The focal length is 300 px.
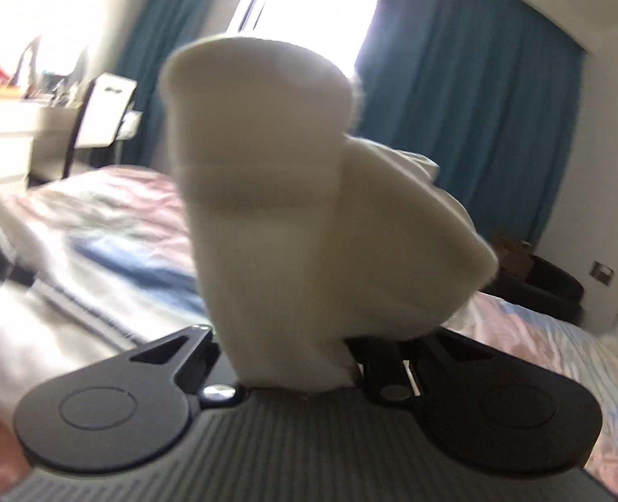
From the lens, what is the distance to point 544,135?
1.406 m

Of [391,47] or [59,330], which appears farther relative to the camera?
[391,47]

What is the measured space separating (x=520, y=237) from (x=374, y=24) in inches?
63.49

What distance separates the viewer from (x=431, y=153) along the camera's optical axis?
5.140 feet

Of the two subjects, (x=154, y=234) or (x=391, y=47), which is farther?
(x=391, y=47)

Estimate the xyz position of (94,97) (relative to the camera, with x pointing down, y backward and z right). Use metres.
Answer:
(-0.690, -0.996, -0.994)

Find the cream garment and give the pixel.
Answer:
[263,194]

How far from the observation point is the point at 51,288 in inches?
7.69

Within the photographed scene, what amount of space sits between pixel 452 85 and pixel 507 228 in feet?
3.144

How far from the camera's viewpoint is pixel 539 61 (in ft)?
4.008

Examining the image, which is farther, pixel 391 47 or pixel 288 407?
pixel 391 47

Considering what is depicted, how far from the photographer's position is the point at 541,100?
1.323m

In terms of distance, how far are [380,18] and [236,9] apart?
0.930 m

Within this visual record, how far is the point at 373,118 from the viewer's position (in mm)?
1524

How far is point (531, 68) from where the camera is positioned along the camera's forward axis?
4.127 feet

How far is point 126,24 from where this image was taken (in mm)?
1339

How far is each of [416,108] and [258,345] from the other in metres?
1.754

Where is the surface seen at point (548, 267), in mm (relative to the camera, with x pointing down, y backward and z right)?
(113, -1326, 1364)
